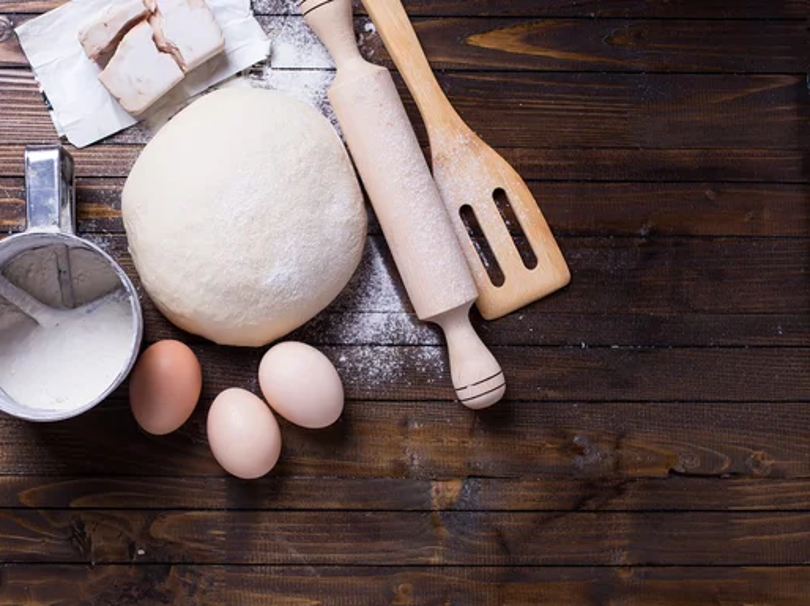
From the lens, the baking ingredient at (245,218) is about seven hundred forty-three millimetres away.
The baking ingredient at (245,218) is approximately one hundred forty-eight millimetres in width.
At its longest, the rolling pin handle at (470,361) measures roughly sixty-two millimetres.
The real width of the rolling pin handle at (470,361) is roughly twenty-six millimetres.
